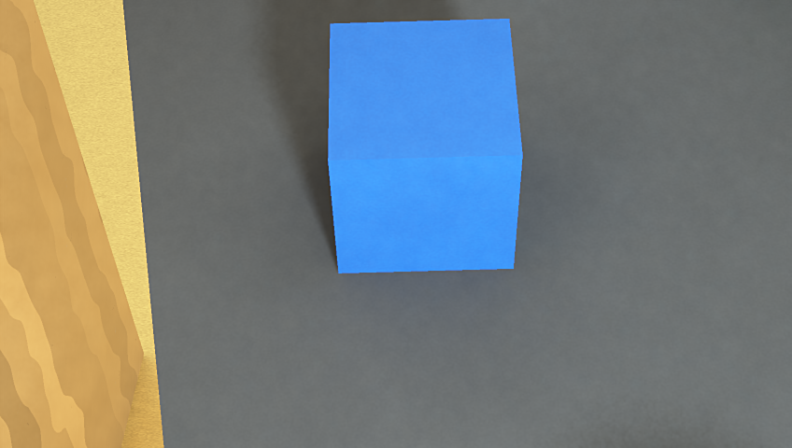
Any idea how wide the cube is? -> 0.044 m
How far away from the viewer does the cube sit? -> 0.310 m
